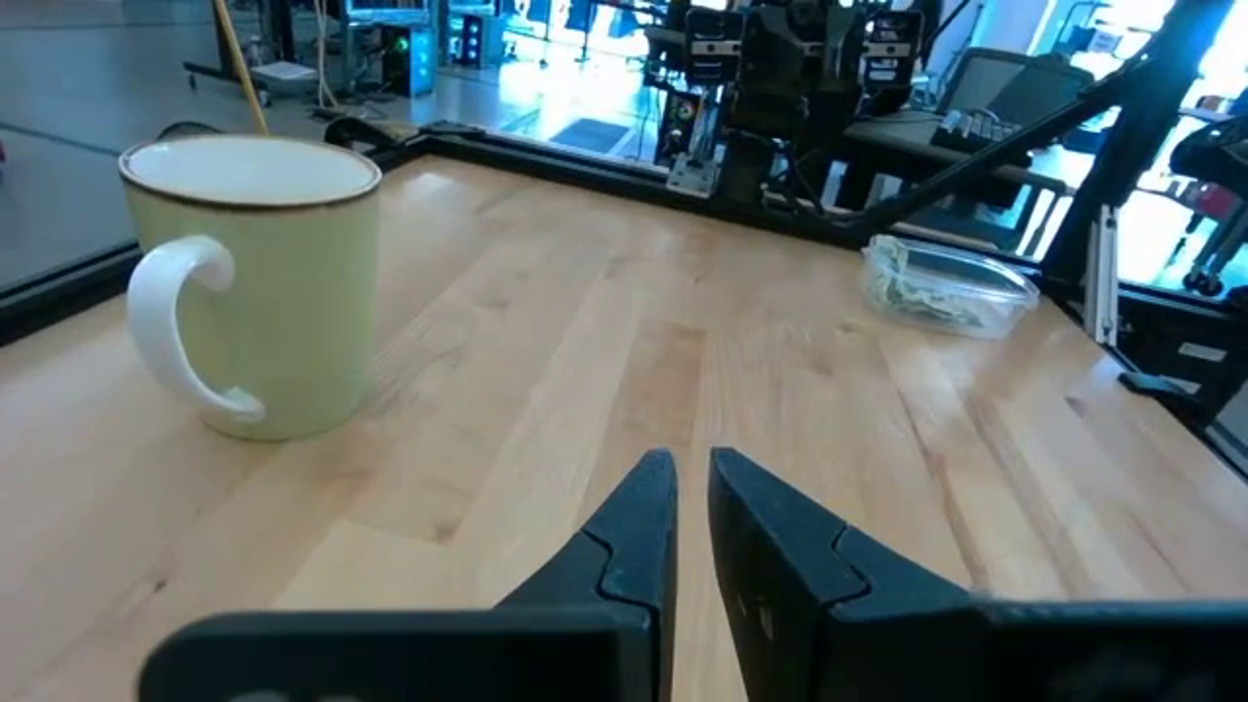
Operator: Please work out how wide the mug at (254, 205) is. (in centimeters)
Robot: 9.7 centimeters
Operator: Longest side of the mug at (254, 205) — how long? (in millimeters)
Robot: 142 millimeters
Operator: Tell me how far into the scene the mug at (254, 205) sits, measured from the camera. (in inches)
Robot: 9.2 inches
